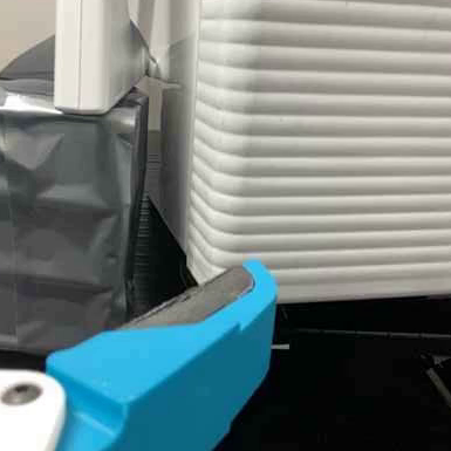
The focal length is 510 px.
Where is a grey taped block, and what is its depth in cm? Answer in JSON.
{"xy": [24, 221], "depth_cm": 21.1}
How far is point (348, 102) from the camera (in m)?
0.182
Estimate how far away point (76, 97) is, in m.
0.186
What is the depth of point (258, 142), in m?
0.184
